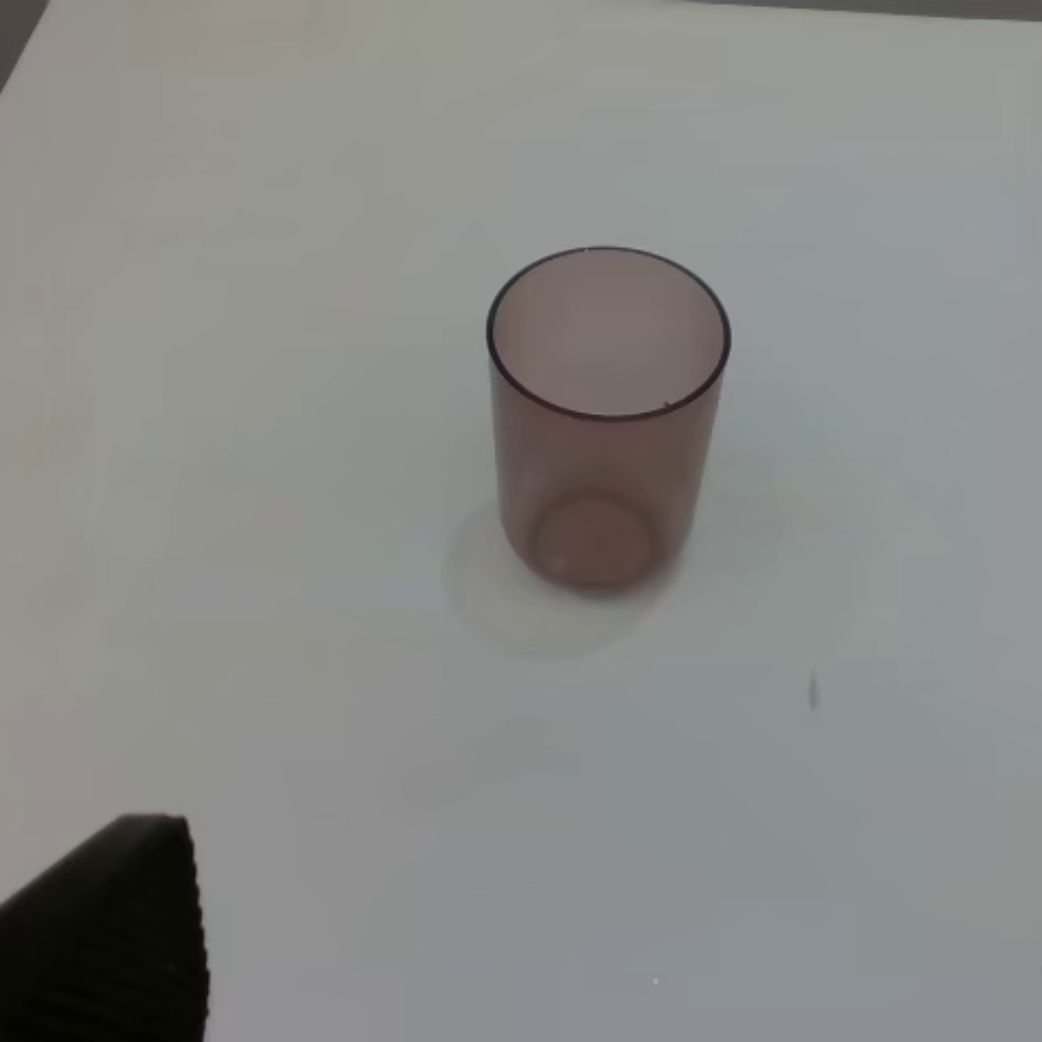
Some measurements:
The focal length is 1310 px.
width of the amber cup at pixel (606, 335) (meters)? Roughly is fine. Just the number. 0.06
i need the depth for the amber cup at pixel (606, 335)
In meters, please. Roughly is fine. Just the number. 0.39
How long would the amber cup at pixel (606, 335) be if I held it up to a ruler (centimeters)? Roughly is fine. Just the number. 10
